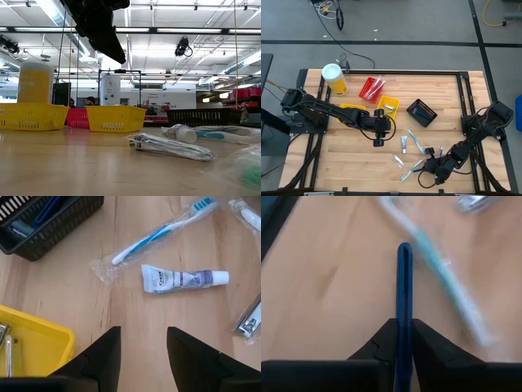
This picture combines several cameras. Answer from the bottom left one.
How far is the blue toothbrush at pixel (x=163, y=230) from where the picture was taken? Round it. Roughly 27 cm.
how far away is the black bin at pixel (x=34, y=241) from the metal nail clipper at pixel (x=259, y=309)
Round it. Roughly 27 cm.
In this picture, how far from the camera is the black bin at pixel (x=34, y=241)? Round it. Roughly 24 cm.
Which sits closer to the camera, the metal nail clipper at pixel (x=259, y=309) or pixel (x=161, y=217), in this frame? The metal nail clipper at pixel (x=259, y=309).
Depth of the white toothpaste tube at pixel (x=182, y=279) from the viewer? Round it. Roughly 24 cm.
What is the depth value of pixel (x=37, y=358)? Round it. Roughly 23 cm.
